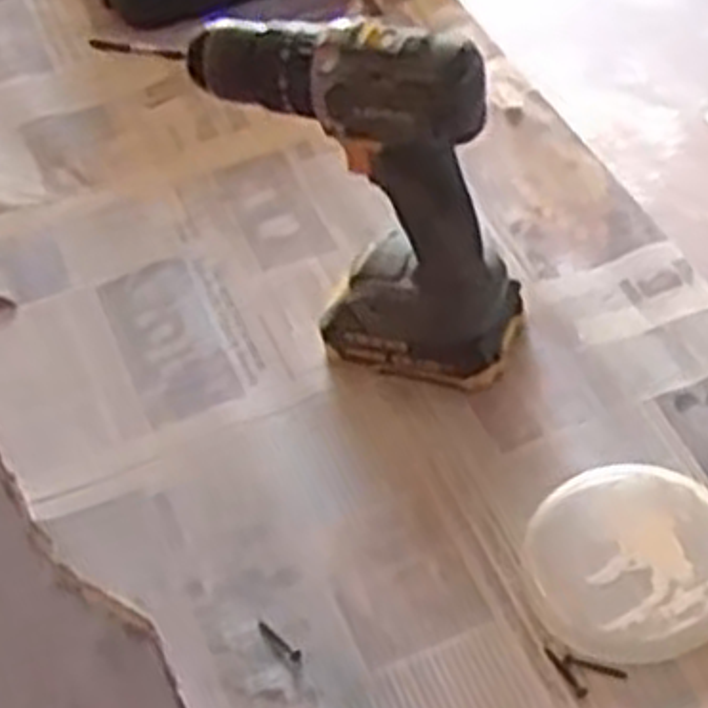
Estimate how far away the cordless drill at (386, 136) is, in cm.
77.0
